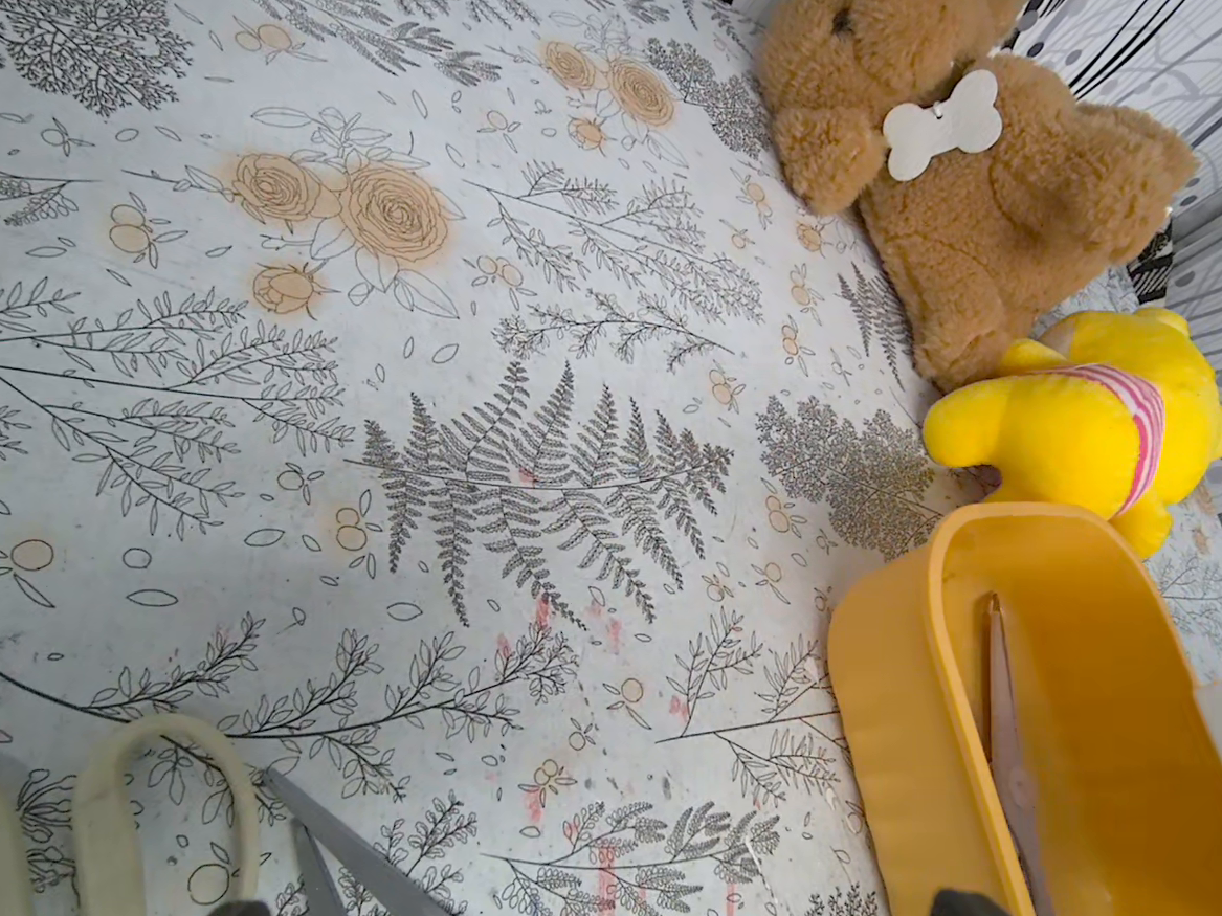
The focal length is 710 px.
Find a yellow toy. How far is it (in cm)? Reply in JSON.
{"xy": [1096, 420], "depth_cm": 32.3}
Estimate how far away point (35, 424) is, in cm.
18.8
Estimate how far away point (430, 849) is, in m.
0.201
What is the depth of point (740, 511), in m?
0.300
